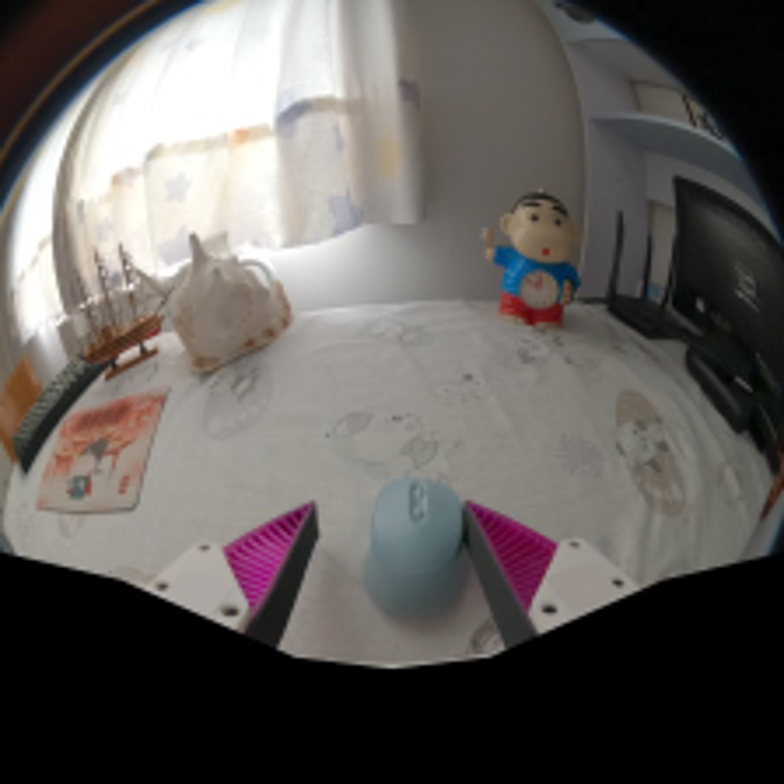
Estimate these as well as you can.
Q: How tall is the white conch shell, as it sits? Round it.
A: 5 inches
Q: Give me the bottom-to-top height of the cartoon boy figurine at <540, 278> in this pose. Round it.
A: 8 inches
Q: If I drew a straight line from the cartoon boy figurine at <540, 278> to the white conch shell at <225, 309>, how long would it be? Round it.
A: 18 inches
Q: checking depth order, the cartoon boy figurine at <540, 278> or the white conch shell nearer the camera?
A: The white conch shell
